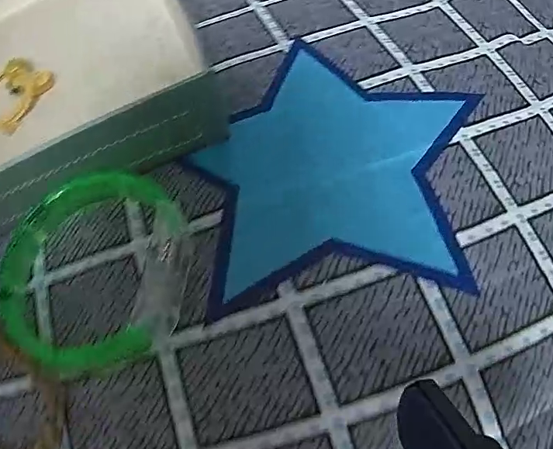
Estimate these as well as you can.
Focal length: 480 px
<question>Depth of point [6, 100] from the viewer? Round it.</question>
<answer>Around 9 inches.</answer>
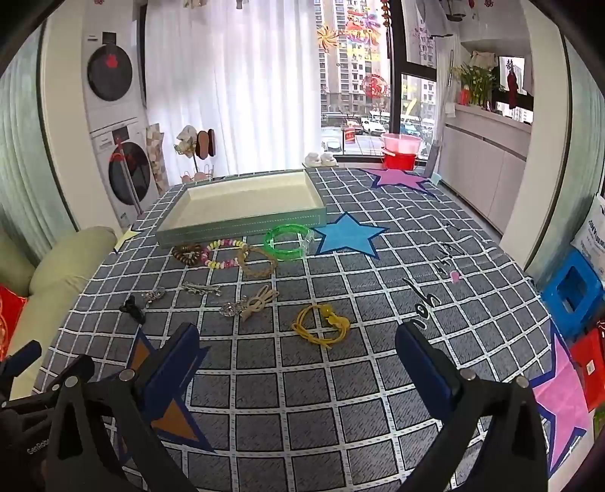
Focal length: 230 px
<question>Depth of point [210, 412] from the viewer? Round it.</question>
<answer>Around 6 inches.</answer>
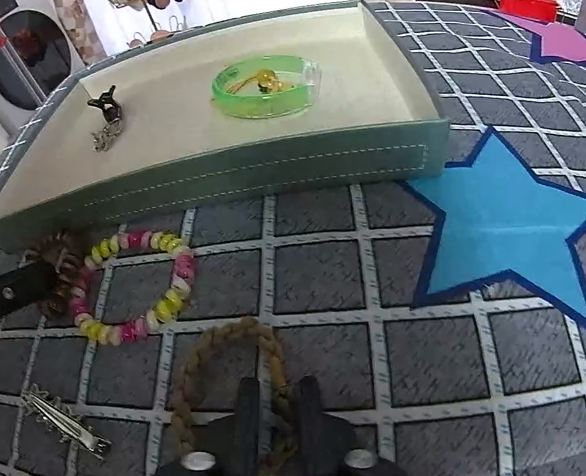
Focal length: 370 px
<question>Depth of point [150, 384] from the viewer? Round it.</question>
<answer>Around 5 inches.</answer>
